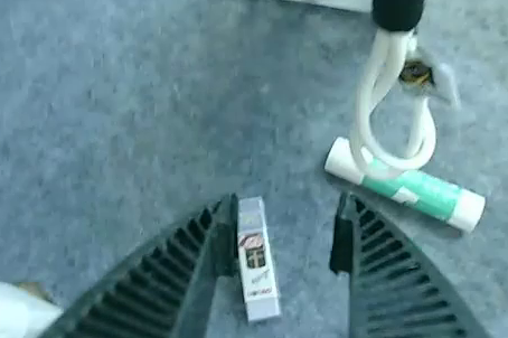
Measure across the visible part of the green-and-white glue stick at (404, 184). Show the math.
Real span ≈ 1.8 cm
Edge pixels: (397, 201), (411, 170)
Span in pixels = √((411 - 397)² + (201 - 170)²) = 34 px
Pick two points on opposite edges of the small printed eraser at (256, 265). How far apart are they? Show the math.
Real span ≈ 5.9 cm
Edge pixels: (245, 199), (265, 317)
Span in pixels = √((265 - 245)² + (317 - 199)²) = 120 px
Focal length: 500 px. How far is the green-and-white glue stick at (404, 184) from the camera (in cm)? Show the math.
Distance = focal length × real span / span in pixels = 500 × 1.8 / 34 = 26.5 cm
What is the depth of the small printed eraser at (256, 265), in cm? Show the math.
Distance = focal length × real span / span in pixels = 500 × 5.9 / 120 = 24.6 cm
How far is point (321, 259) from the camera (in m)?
0.266
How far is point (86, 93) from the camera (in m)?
0.325
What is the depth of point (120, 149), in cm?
30.4
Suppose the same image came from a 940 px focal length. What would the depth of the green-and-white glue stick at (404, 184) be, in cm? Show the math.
Distance = focal length × real span / span in pixels = 940 × 1.8 / 34 = 49.8 cm
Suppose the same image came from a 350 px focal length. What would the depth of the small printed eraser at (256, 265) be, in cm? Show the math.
Distance = focal length × real span / span in pixels = 350 × 5.9 / 120 = 17.2 cm
